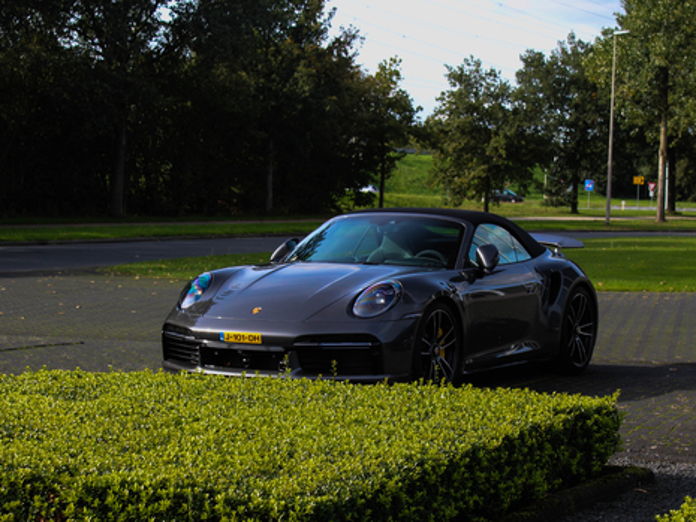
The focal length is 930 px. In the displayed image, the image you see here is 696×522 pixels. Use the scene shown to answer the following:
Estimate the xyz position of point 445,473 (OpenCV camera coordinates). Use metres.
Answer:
(0.38, 0.82, 3.57)

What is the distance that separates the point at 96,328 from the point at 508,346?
526 cm

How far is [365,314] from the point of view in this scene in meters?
6.26

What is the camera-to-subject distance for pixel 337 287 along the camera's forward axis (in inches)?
258

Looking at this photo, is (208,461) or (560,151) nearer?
(208,461)

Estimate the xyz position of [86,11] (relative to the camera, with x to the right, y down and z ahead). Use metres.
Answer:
(-10.00, -9.56, 36.00)

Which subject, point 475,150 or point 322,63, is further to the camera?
point 475,150

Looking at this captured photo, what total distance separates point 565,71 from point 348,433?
71.9m

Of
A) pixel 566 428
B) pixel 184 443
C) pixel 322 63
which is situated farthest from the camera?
pixel 322 63

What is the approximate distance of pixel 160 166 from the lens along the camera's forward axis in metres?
42.1

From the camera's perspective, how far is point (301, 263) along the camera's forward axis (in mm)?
7320

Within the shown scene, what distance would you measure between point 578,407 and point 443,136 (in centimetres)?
5532

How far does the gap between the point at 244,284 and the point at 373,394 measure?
2.39 meters

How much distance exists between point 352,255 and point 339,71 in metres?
44.1

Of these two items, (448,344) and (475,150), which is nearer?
(448,344)

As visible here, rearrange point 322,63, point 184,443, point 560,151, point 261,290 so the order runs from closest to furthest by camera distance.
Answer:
point 184,443, point 261,290, point 322,63, point 560,151

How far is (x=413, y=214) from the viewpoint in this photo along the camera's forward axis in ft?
25.8

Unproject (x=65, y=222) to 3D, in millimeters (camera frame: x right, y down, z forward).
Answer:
(-10761, -1483, 35917)

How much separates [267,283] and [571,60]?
7011cm

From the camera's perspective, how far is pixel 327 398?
182 inches

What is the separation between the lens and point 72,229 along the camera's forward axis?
31.2 meters

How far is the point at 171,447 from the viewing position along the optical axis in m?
3.54

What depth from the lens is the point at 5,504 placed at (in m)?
3.30
